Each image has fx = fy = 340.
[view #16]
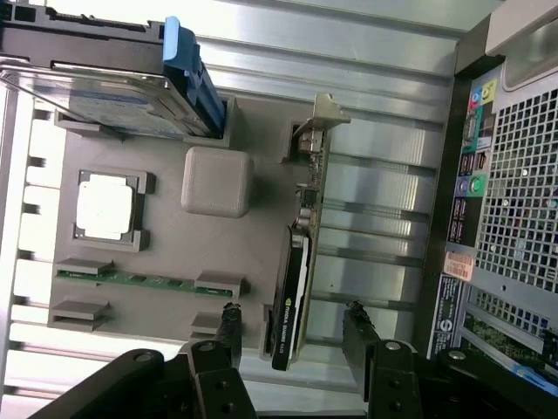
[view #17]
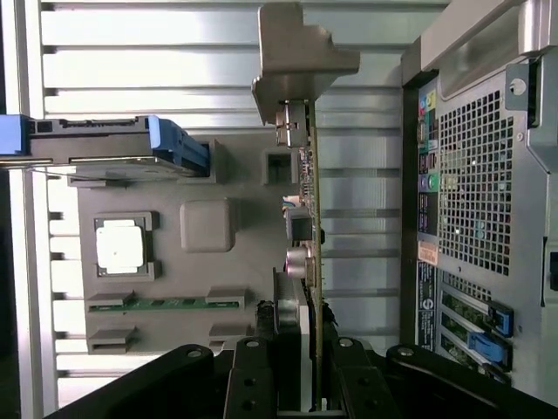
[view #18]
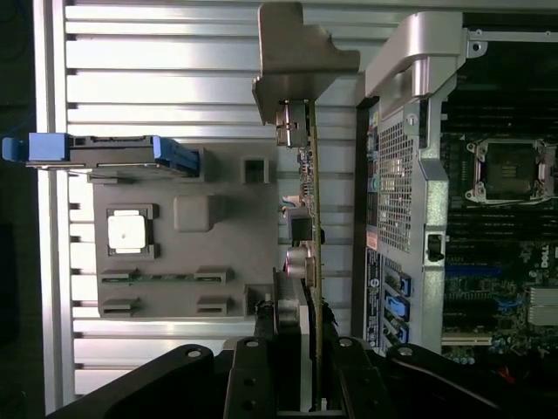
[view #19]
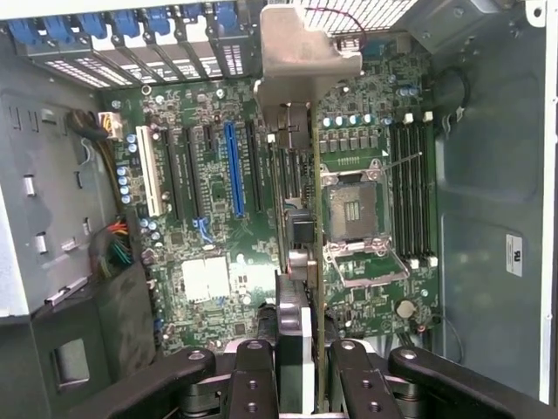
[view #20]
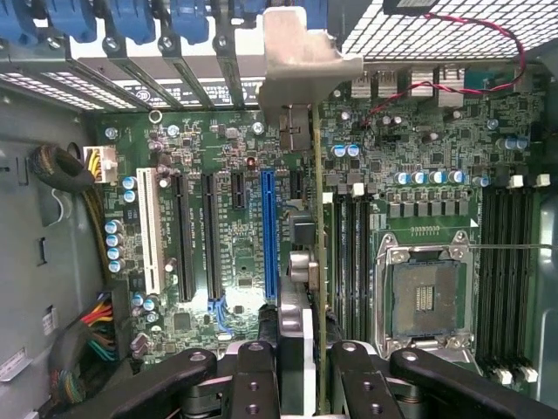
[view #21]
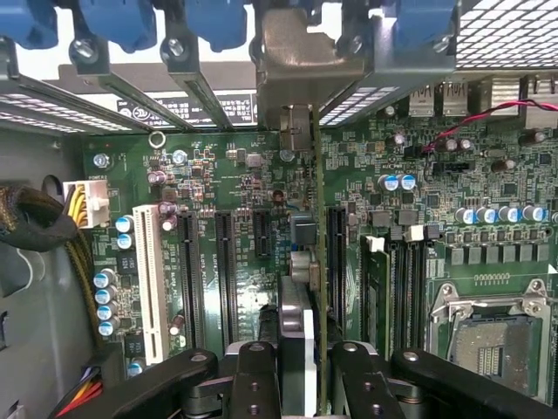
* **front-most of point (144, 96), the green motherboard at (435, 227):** Point (144, 96)
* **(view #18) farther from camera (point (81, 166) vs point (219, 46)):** Point (219, 46)
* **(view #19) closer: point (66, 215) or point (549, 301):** Point (549, 301)
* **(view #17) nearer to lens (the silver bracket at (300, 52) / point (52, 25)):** The silver bracket at (300, 52)
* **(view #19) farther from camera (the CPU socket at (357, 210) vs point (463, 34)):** The CPU socket at (357, 210)
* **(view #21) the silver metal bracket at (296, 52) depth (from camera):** 0.080 m
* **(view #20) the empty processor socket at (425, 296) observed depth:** 0.259 m
